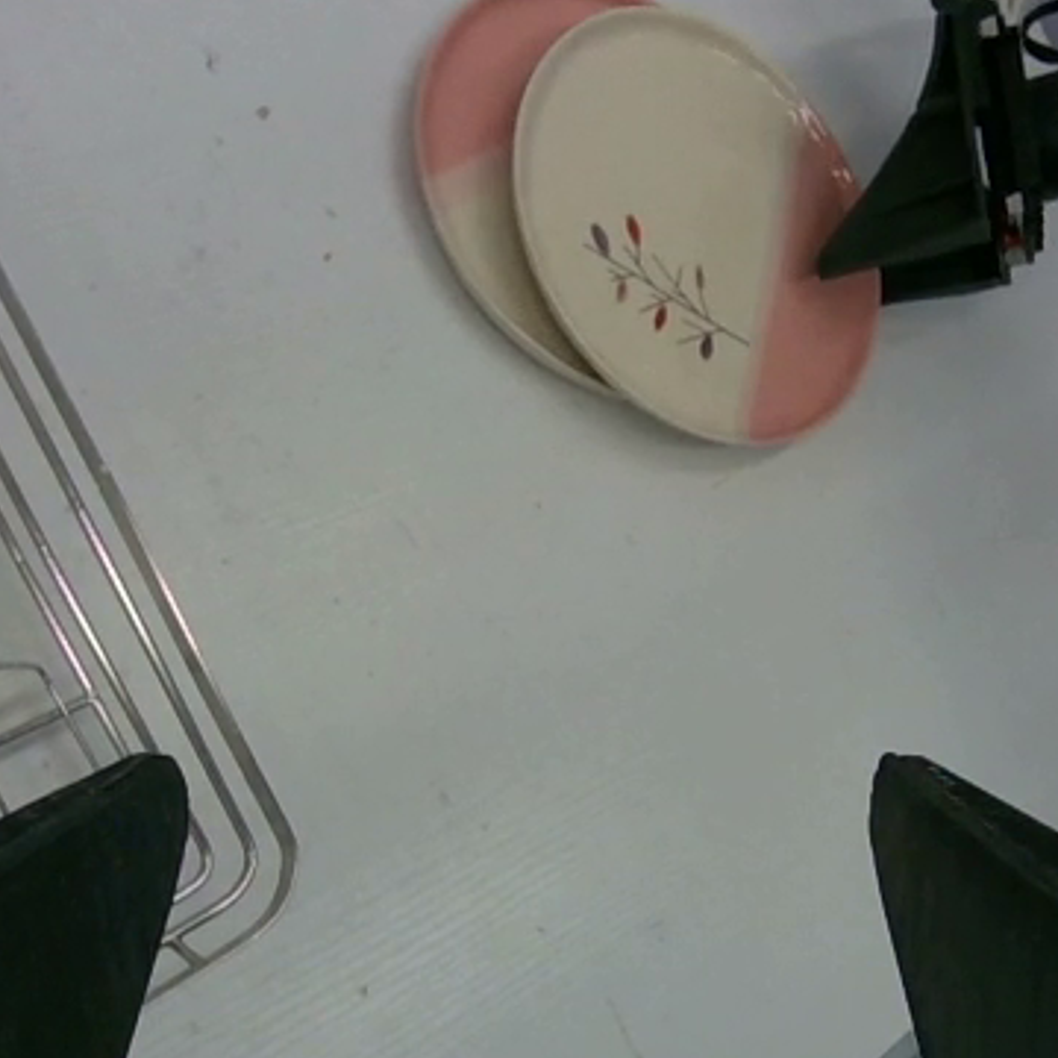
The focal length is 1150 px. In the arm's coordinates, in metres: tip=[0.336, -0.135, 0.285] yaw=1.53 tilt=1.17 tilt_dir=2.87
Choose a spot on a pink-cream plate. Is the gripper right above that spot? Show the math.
Pink-cream plate: pixel (480, 66)
Where the gripper would land: (164, 868)
Error right in the picture ~ 0.102 m
Error up in the picture ~ 0.346 m
Picture right, in the arm's axes = (cos(yaw), sin(yaw)) = (cos(1.53), sin(1.53)) = (0.041, 0.999)
Picture up, in the arm's axes = (-sin(yaw), cos(yaw)) = (-0.999, 0.041)
Move = error right * picture right + error up * picture up = 0.102 * (0.041, 0.999) + 0.346 * (-0.999, 0.041) = (-0.341, 0.116) m
Target = tip + move = (0.336, -0.135) + (-0.341, 0.116) = (-0.005, -0.019) m
Distance to move = sqrt((-0.341)**2 + 0.116**2) = 0.360 m
Lined up (within 0.02 m)? 0.360 >= 0.02, so no
